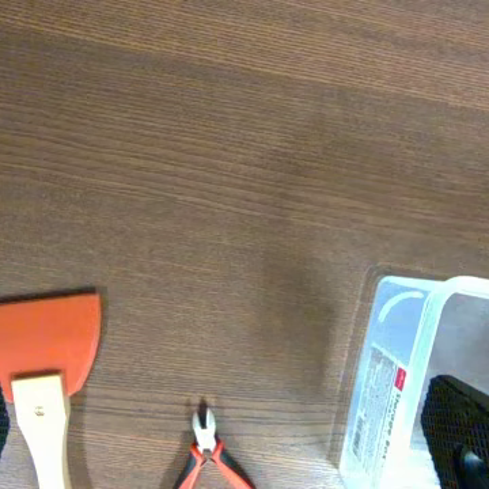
To help a person at the camera spot the wooden handle near column 41, row 398, should I tell them it's right or left of the white label near column 385, row 375?
left
With x increasing toward the image's left edge, which of the wooden handle near column 41, row 398 or the white label near column 385, row 375 has the smaller x?
the white label
